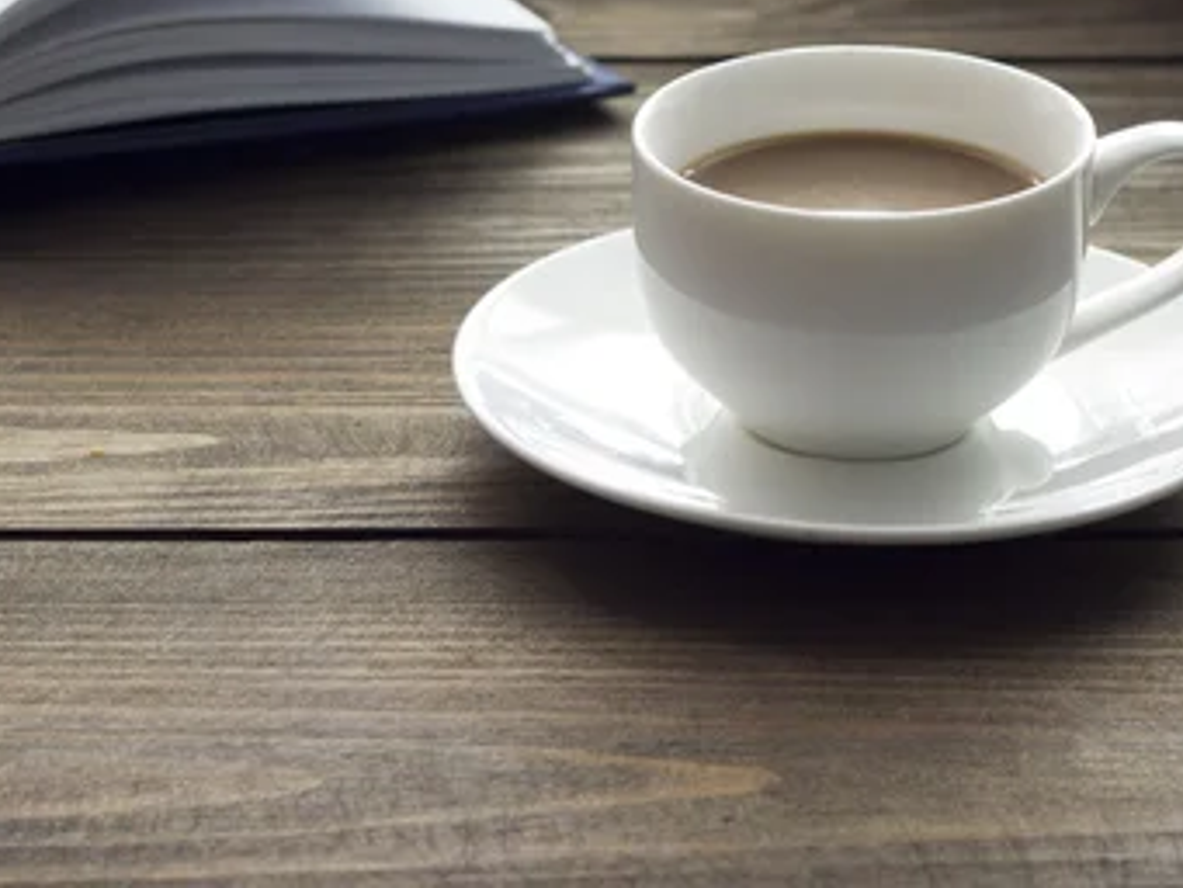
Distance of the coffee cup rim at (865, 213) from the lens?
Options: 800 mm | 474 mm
800 mm
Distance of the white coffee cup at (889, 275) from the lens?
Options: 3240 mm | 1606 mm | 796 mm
796 mm
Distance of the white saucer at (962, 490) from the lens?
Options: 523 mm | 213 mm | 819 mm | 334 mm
819 mm
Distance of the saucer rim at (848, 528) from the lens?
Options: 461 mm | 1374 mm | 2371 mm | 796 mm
796 mm
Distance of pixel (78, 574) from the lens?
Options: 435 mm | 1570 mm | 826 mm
826 mm
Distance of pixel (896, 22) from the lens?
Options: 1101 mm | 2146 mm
1101 mm
